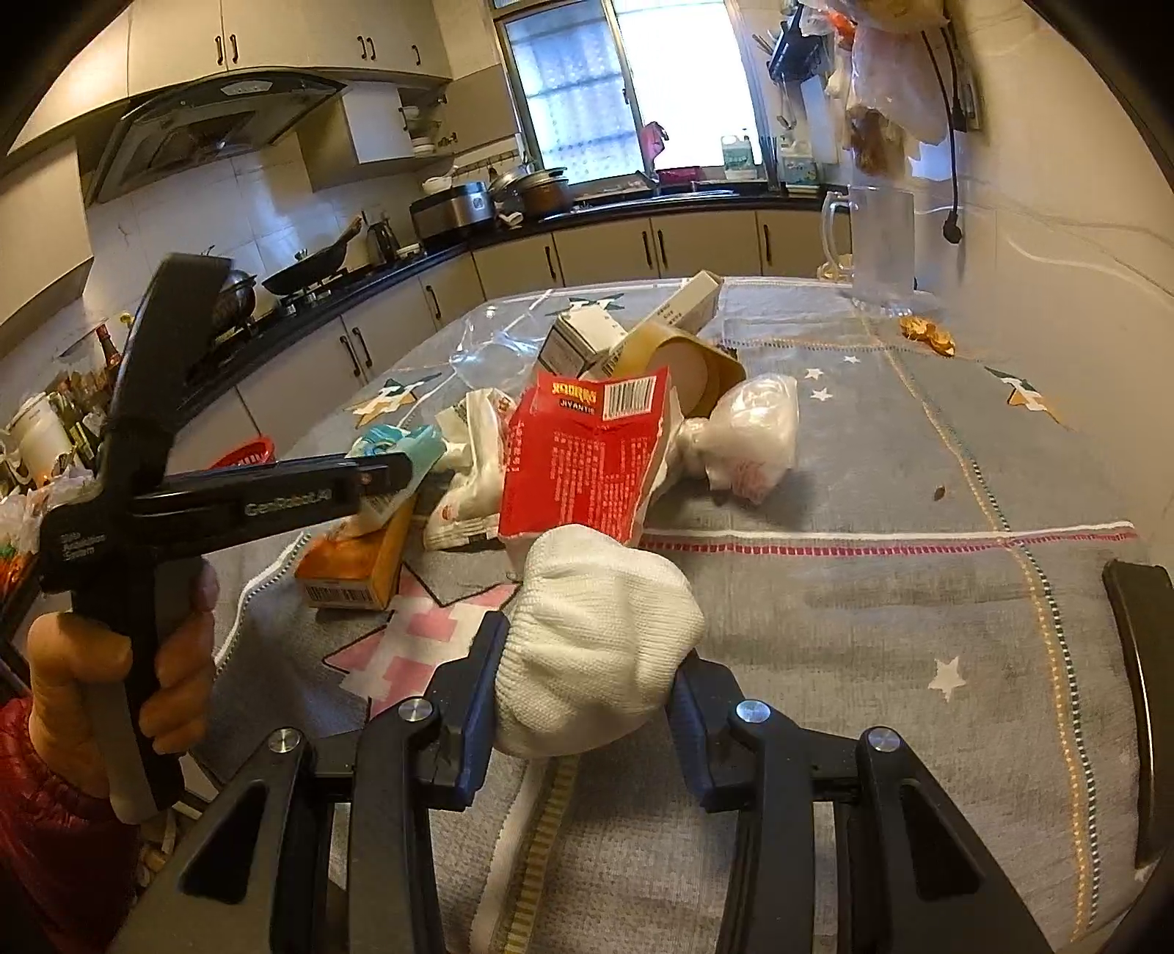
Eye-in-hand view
* **measured depth of the jug located at 882,210:** 322mm.
* **line length the jug located at 882,210 to the balled white cloth located at 605,624:** 524mm.
* **shallower of the balled white cloth and the torn red carton:** The balled white cloth.
* **the balled white cloth span across:** 38mm.
